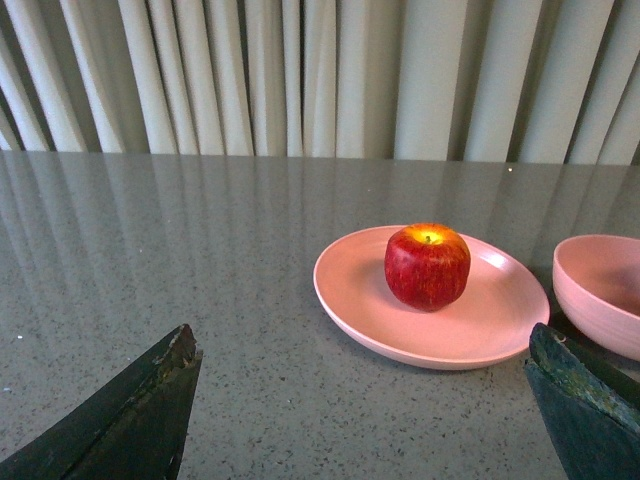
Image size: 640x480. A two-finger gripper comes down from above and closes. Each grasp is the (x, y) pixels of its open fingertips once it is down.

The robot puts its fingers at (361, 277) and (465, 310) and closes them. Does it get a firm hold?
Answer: No

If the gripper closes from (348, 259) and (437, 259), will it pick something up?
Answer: No

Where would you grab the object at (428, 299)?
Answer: [[373, 259], [480, 279]]

